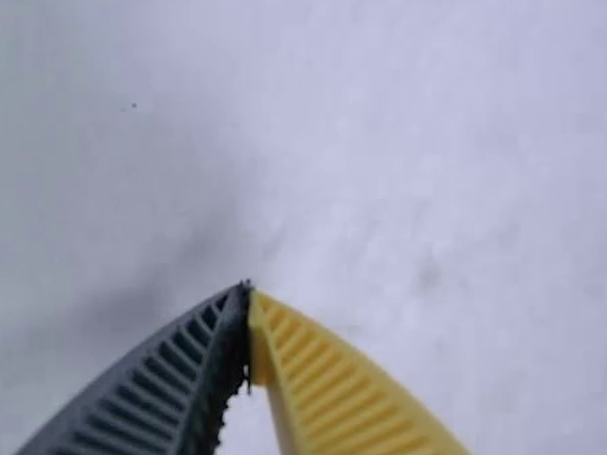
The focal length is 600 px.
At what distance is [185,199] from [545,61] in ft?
0.302

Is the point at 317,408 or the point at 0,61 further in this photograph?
the point at 0,61

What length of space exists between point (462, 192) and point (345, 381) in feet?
0.204

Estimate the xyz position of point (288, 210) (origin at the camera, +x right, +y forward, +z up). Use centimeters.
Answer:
(-0.4, 13.9, 0.4)

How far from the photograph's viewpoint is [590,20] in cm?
14.9

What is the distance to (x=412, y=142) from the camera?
143 mm

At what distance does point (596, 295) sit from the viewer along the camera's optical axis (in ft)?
0.480

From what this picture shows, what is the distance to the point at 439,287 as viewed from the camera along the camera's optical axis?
142mm

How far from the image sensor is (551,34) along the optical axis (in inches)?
5.80

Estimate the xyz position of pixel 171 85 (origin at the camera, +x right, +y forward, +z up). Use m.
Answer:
(-0.030, 0.137, 0.033)

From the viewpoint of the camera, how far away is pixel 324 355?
0.108 m

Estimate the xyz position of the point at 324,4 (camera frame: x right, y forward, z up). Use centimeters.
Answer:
(0.5, 14.2, 5.3)

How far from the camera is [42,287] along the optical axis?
0.133 meters

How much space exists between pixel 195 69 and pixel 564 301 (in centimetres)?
10.2

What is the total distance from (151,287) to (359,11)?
0.264 feet

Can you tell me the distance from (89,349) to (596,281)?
118 mm

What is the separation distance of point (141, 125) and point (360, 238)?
57 millimetres

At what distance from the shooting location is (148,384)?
0.097m

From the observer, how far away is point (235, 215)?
0.138 metres

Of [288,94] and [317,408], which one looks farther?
[288,94]

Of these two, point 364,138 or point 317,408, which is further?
point 364,138
